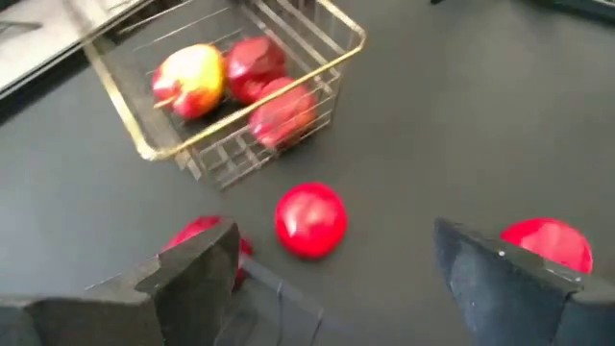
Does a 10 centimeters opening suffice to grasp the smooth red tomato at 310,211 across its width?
Yes
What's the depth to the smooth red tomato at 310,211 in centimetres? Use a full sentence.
The smooth red tomato at 310,211 has a depth from the camera of 27.4 centimeters.
